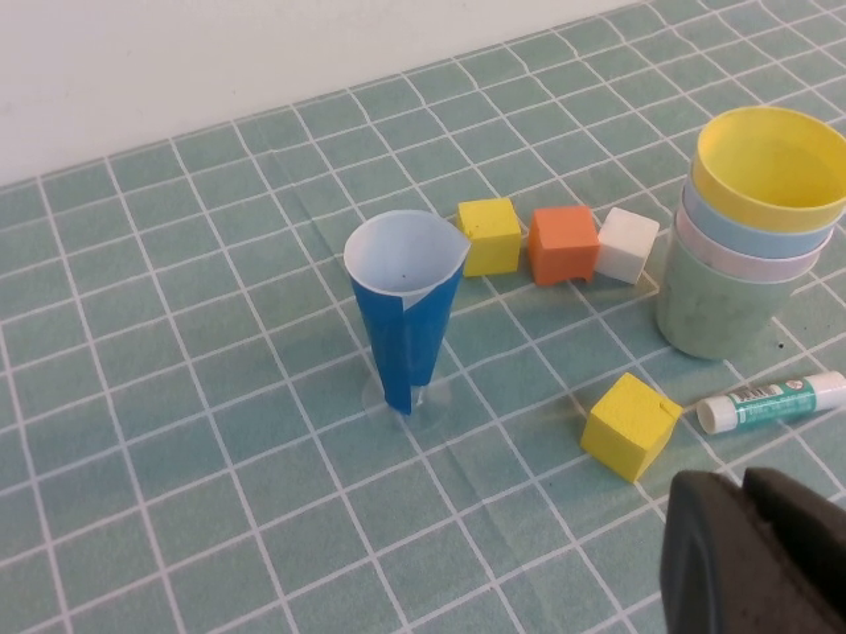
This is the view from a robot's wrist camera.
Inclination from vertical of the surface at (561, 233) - 88 deg
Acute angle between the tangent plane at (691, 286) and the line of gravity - 8 deg
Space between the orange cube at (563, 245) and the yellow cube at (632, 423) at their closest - 9.5cm
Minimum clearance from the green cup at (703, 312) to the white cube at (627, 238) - 3.0cm
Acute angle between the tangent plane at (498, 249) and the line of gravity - 1 deg
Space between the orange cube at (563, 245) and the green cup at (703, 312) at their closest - 4.2cm
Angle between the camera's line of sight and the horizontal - 51 deg
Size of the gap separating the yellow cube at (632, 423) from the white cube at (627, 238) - 9.8cm
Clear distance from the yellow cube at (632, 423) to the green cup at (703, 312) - 4.9cm
